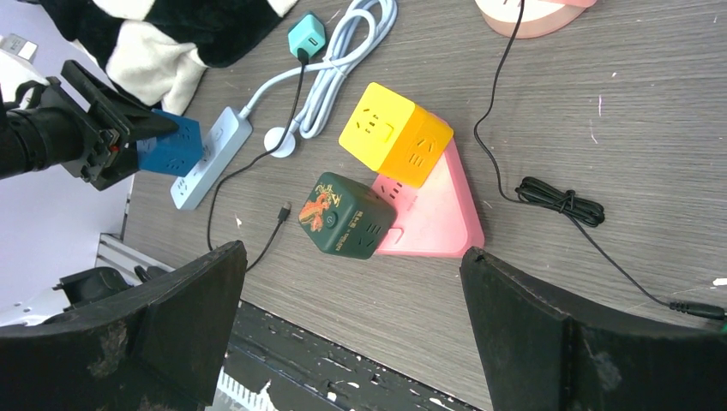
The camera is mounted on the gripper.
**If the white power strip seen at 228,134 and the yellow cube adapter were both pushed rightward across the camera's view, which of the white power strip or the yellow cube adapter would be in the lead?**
the yellow cube adapter

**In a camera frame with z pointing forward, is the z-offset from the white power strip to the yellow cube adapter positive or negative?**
negative

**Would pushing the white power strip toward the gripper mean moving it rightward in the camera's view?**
yes

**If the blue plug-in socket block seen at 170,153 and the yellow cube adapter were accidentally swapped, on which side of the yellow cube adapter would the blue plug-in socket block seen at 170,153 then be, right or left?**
right

